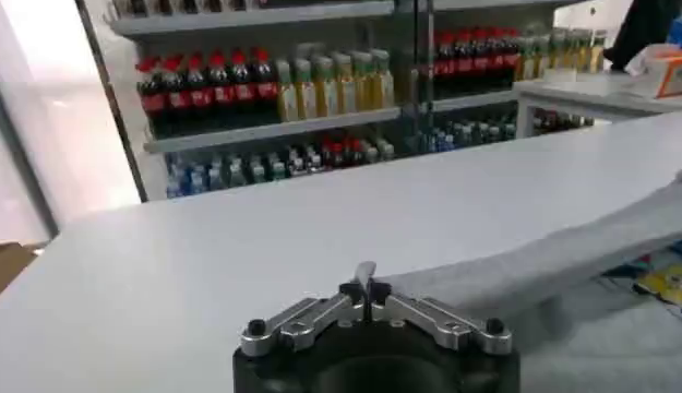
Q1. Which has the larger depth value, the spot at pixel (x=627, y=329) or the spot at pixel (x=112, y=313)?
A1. the spot at pixel (x=112, y=313)

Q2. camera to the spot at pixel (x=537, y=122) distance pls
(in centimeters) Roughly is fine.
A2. 156 centimeters

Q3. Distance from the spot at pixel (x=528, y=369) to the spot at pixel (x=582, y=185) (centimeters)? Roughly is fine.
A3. 33 centimeters

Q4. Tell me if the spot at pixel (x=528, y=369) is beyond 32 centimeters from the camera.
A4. no

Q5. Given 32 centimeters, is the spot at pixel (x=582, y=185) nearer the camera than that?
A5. no

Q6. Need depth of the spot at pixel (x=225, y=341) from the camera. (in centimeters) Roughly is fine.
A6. 26 centimeters

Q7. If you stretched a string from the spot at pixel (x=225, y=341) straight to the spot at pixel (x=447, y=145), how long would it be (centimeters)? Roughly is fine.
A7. 134 centimeters

